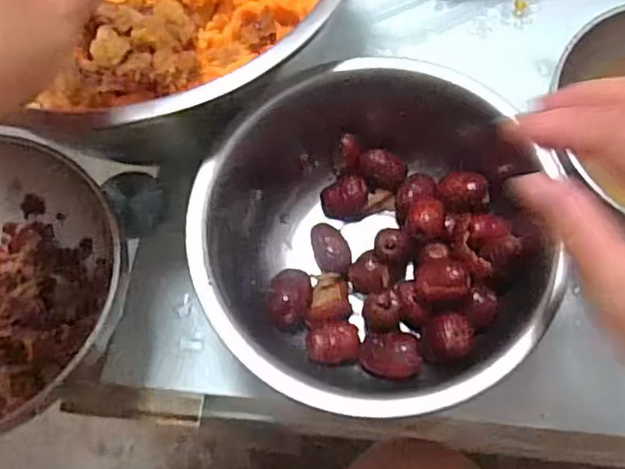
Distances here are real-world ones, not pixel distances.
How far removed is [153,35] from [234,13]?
0.06 metres

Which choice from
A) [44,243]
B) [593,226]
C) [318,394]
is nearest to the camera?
[593,226]

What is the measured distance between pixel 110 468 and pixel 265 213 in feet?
2.10

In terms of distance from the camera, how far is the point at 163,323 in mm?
379

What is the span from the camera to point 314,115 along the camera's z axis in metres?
0.38

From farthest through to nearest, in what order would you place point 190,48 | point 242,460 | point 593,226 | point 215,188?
point 242,460 → point 190,48 → point 215,188 → point 593,226

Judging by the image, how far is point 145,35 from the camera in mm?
383

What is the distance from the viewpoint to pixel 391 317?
0.32 m

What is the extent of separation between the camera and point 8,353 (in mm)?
319

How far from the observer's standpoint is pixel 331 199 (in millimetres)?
369

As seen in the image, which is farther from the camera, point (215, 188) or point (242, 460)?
point (242, 460)

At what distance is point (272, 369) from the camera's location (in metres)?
0.28

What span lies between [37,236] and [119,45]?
123mm

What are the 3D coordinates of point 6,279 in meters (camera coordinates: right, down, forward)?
(-0.161, 0.024, 0.352)

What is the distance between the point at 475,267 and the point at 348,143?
10.4cm

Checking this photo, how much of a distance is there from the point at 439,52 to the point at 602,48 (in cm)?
11.4

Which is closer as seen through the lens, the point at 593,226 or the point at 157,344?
the point at 593,226

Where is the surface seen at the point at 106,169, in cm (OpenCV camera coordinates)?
(-12.2, -4.0, 38.6)

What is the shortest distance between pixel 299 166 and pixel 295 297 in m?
0.08

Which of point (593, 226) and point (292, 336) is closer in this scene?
point (593, 226)

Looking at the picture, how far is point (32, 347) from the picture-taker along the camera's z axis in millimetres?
323

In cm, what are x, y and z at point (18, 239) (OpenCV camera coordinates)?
(-16.3, 0.2, 37.0)

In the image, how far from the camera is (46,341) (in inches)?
12.88
